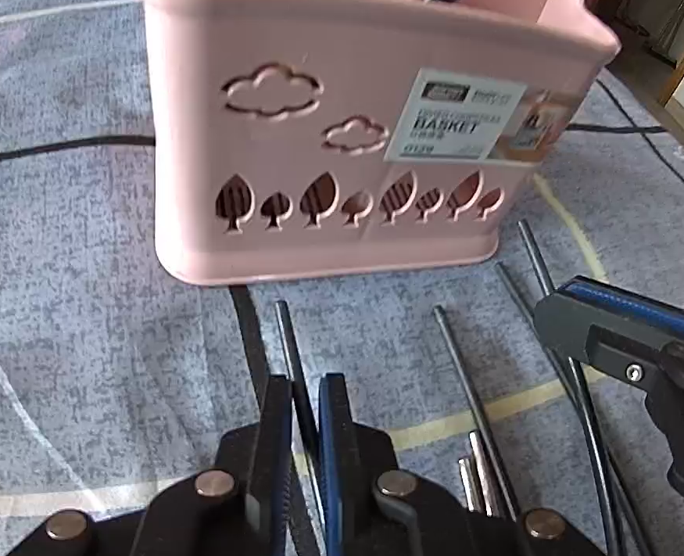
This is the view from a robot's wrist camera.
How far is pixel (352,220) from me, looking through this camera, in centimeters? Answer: Around 16.8 centimeters
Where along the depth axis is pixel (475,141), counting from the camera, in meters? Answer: Around 0.147 meters
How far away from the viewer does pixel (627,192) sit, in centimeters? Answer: Around 26.4 centimeters
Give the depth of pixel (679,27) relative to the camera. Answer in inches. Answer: Around 104.8 inches
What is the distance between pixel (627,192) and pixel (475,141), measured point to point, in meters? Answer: Around 0.181 meters
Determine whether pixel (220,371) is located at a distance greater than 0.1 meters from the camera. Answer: Yes
